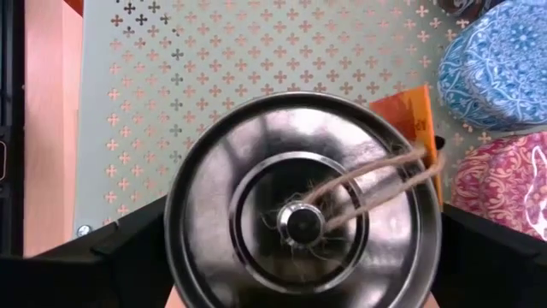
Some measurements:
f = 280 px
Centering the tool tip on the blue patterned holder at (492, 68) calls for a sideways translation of 0.091 m right.
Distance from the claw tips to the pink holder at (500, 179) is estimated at 0.092 m.
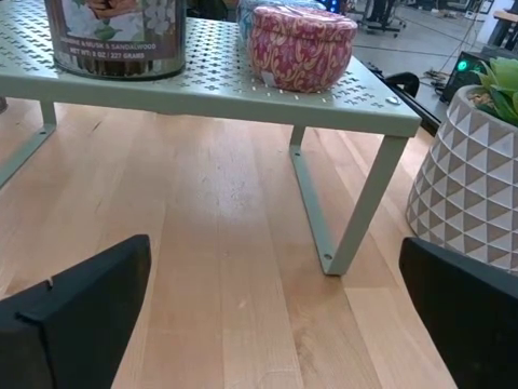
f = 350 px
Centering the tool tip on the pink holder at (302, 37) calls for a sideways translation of 0.018 m right.
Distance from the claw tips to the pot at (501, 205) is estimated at 0.230 m.
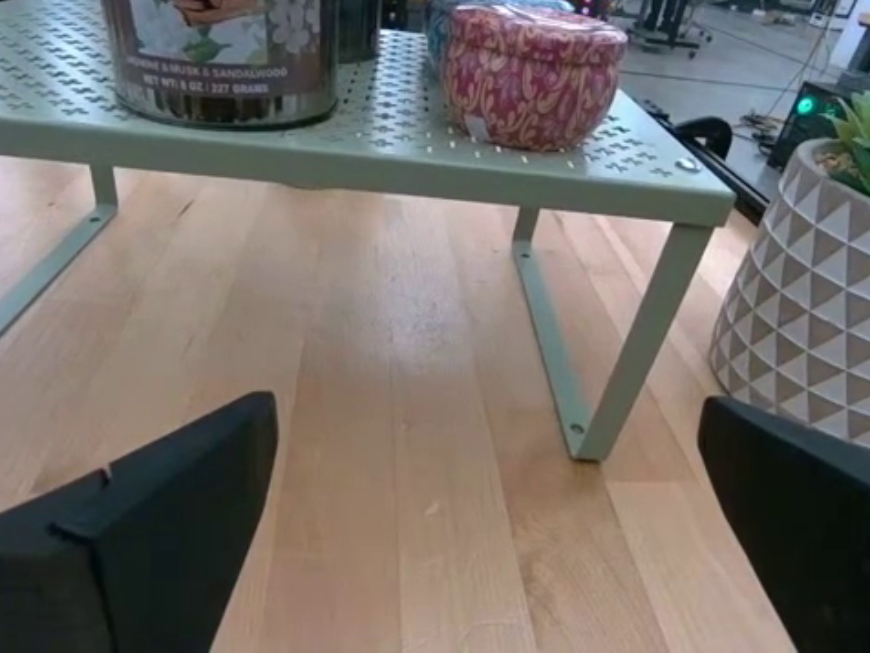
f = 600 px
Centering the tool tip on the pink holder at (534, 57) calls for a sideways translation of 0.018 m right.
